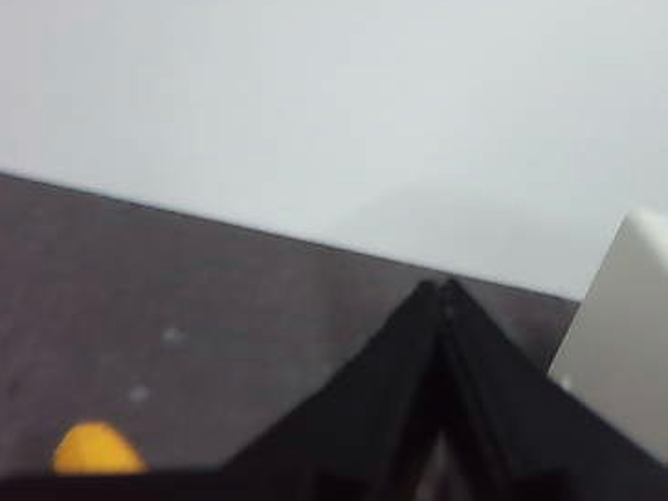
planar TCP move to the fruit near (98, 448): 189 millimetres to the left, 253 millimetres down.
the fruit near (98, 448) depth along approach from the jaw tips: 270 millimetres.
